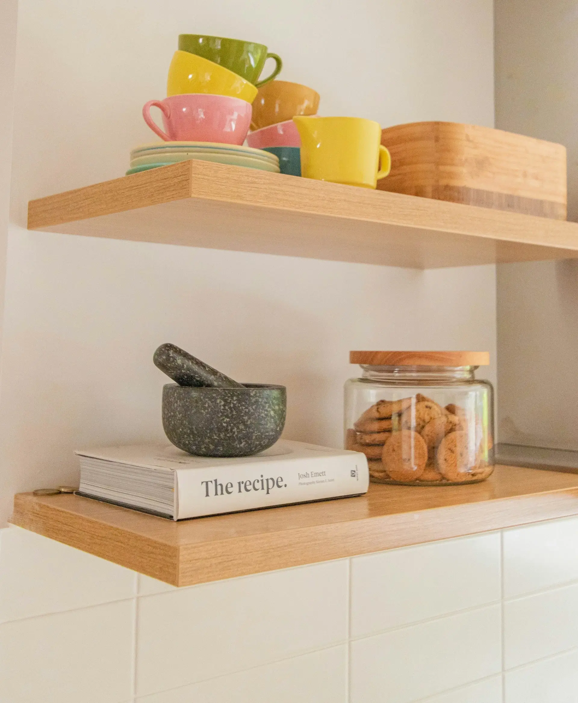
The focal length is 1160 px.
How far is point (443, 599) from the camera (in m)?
1.52
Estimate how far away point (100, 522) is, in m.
1.08
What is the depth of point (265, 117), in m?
1.32
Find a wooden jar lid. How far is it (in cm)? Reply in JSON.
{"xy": [419, 358], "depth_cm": 129.9}
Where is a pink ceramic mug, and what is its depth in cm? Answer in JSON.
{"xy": [201, 118], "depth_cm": 113.2}
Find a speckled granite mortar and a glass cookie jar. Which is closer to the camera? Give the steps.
Speckled granite mortar: at (223, 418), depth ~ 115.9 cm
Glass cookie jar: at (421, 416), depth ~ 128.0 cm
Comparison: 115.9 < 128.0
Closer: speckled granite mortar
